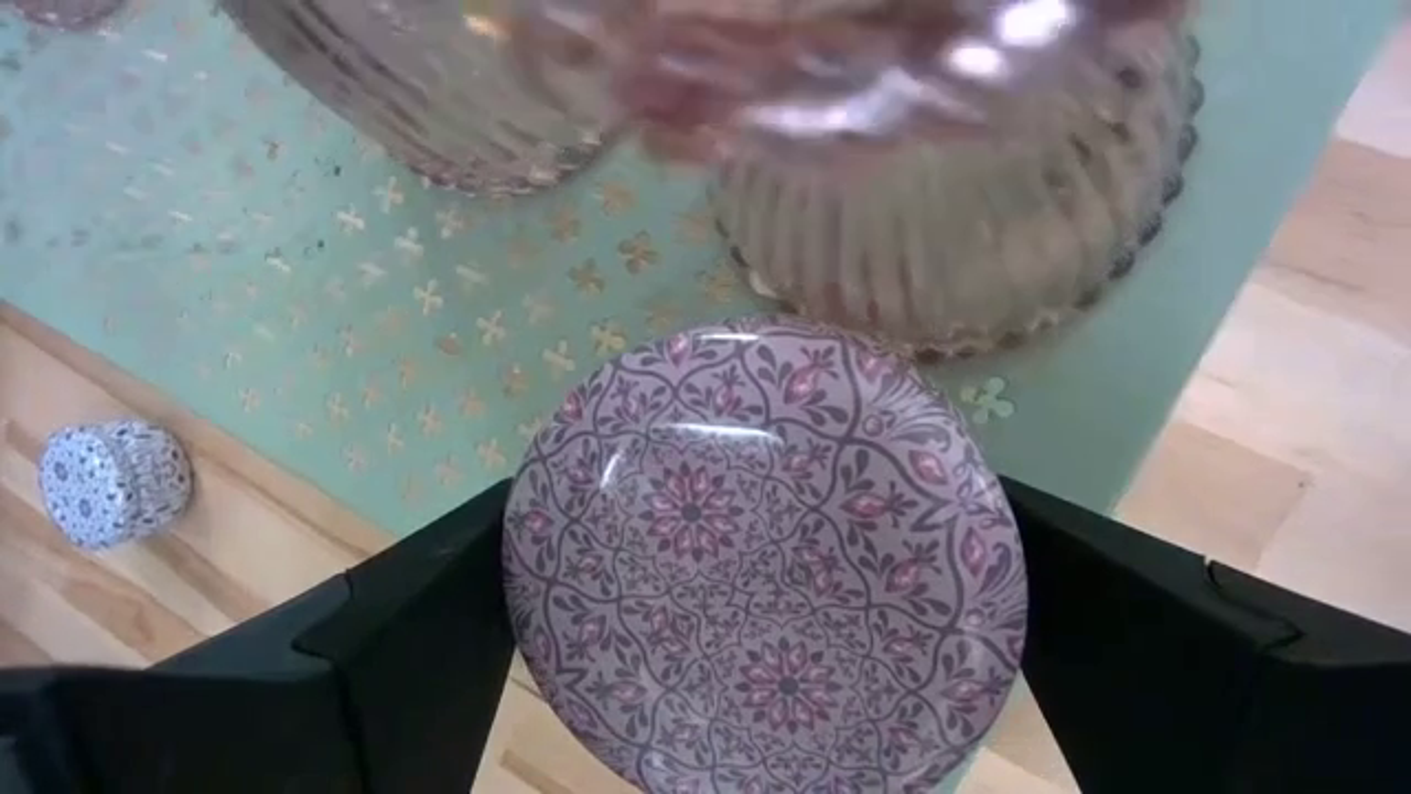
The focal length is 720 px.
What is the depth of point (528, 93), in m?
0.124
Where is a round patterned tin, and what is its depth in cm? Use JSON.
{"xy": [766, 587], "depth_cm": 8.0}
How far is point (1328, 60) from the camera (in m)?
0.090
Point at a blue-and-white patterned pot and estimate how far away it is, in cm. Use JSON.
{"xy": [115, 464], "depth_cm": 33.7}
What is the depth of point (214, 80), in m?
0.154
